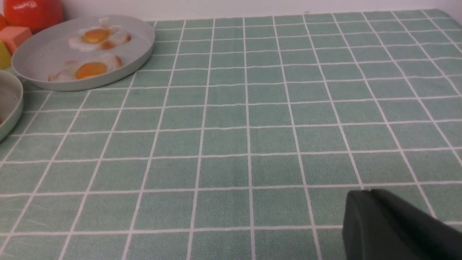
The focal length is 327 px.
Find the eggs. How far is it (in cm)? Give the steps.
Position in the image: (88, 69)
Edges: (49, 75), (120, 60)
Size in the image = √((120 - 49)² + (75 - 60)²) = 73 px
Real size ≈ 8.9 cm
Distance = focal length · real size / size in the image = 327 · 8.9 / 73 = 39.9 cm
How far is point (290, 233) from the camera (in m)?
0.25
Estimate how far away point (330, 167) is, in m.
0.30
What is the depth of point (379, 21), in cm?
50.3
